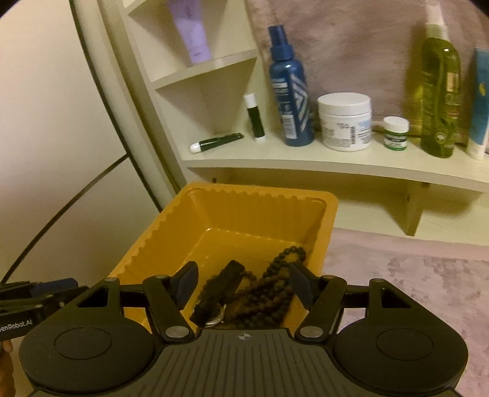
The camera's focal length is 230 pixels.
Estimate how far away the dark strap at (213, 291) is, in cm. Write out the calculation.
Physical span ≈ 2.8 cm
Endpoints: (203, 286), (228, 299)
Span in the image = √((228 - 203)² + (299 - 286)²) = 28 px
Distance from the camera = focal length · physical span / span in the image = 230 · 2.8 / 28 = 23.0 cm
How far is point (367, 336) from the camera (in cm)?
4.9
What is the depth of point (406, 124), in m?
0.196
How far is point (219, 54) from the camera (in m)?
0.284
